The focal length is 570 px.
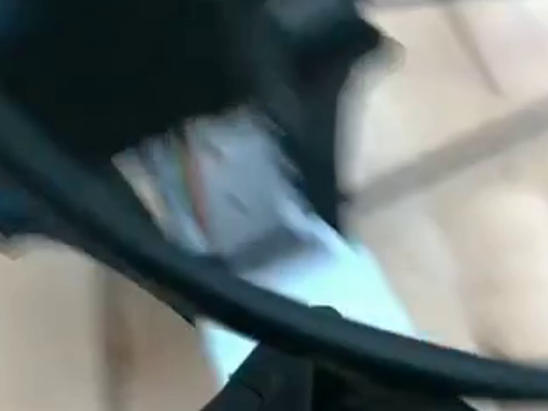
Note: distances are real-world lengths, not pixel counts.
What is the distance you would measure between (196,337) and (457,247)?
0.10m

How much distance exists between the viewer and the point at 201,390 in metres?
0.19

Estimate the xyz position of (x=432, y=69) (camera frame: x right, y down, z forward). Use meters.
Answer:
(0.072, -0.062, 0.265)

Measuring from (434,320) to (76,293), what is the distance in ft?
0.44

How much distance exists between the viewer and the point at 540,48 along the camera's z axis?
270 millimetres

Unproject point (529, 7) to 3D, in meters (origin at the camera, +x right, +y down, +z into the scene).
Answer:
(0.124, -0.096, 0.283)

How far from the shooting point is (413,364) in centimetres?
7.1

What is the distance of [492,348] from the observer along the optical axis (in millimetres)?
199

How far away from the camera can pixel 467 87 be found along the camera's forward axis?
0.26 meters

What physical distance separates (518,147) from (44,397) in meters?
0.21

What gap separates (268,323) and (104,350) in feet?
0.49

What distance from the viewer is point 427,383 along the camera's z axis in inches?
2.81

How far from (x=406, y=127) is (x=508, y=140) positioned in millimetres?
43

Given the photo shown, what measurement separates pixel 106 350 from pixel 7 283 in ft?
0.17

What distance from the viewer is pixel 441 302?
208mm

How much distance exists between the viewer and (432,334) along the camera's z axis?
202mm

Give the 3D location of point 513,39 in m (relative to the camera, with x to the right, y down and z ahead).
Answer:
(0.112, -0.077, 0.273)

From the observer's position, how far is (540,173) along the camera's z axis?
0.771 ft
